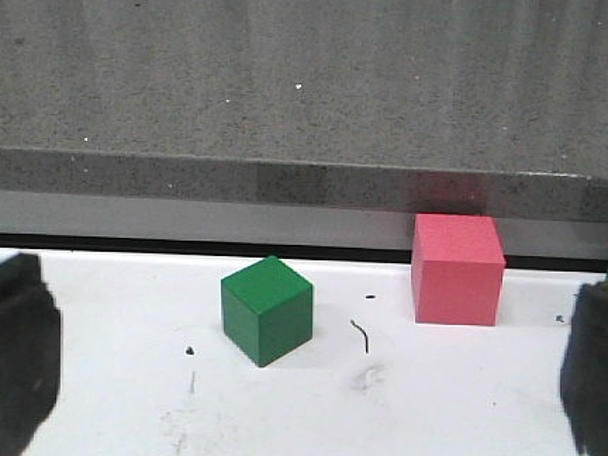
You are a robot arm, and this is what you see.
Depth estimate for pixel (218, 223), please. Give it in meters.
0.591 meters
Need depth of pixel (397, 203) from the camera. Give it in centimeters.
56.2 centimeters
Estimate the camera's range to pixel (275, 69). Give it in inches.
27.7 inches
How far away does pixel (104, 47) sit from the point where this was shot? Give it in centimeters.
74.9 centimeters
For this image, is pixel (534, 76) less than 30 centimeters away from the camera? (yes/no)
no
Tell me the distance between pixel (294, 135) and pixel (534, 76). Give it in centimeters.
28.6 centimeters
